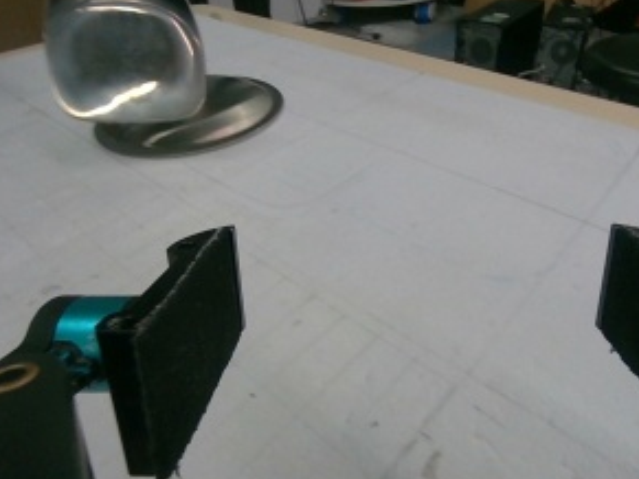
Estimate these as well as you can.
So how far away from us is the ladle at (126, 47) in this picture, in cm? Close to 33.9 cm.
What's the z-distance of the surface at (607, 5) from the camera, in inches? That's 84.9 in.
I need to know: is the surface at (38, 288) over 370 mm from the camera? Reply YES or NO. NO
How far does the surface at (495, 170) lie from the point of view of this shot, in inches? Depth: 11.3 in.
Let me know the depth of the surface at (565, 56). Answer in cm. 147.4 cm or so.
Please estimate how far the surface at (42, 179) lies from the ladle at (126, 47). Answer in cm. Around 10.5 cm, point to point.
